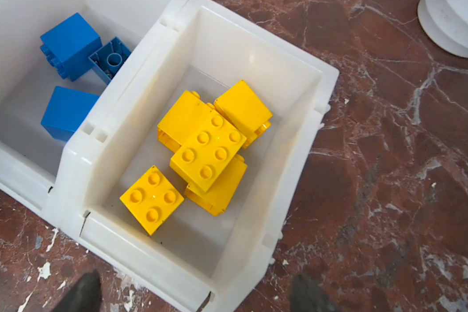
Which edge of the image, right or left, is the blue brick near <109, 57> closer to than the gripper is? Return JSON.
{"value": "left"}
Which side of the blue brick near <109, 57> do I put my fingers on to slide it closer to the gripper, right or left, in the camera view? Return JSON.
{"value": "left"}
